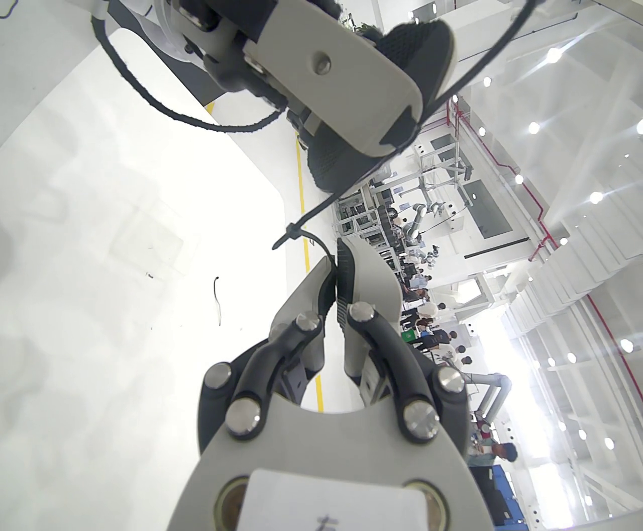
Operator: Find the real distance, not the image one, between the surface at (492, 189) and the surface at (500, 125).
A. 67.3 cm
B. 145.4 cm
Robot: B
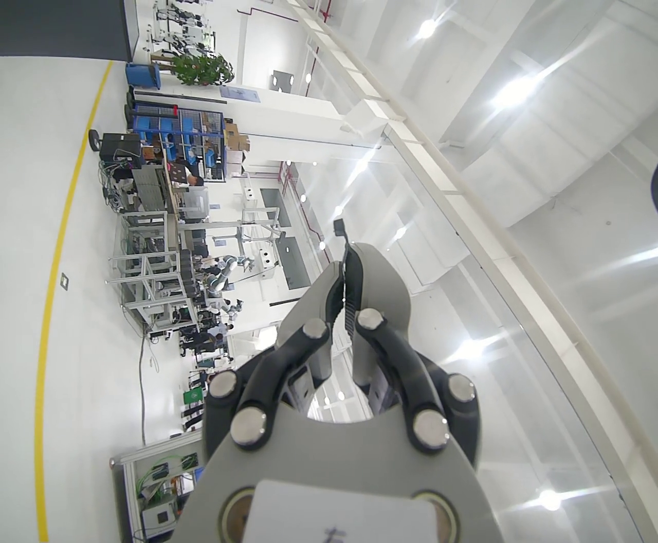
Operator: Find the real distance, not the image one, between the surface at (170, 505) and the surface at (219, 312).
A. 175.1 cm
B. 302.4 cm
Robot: B
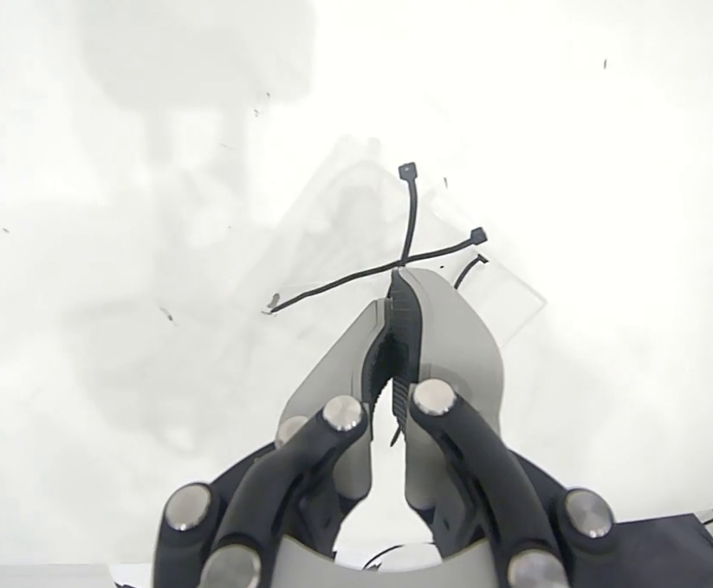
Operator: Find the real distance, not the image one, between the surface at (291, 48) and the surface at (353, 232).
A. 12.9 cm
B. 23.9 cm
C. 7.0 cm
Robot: C
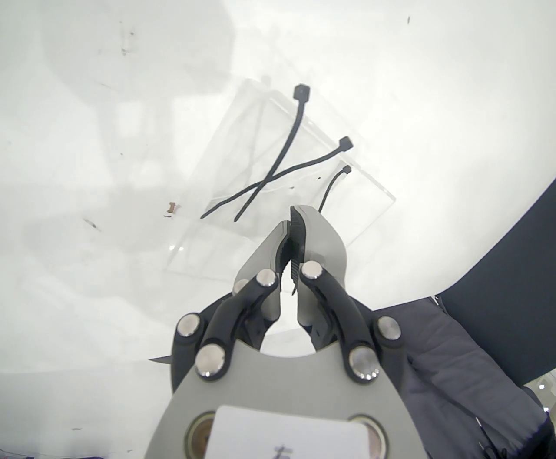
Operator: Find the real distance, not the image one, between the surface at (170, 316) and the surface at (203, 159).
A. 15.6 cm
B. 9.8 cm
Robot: A
